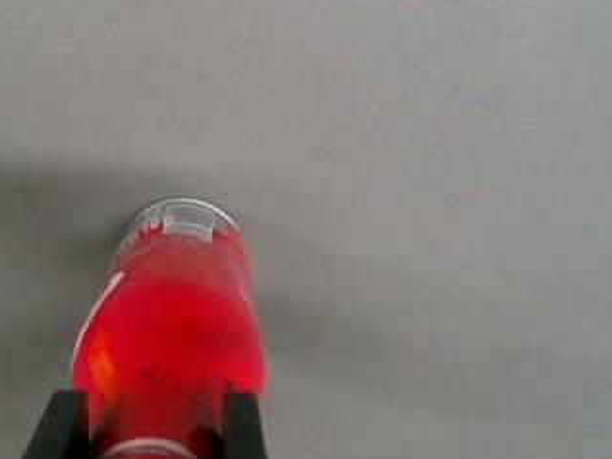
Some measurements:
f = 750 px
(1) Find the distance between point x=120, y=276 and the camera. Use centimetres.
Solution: 19.7cm
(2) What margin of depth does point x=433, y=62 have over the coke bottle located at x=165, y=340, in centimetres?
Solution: 12.0cm
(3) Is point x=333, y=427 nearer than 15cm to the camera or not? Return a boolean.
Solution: false
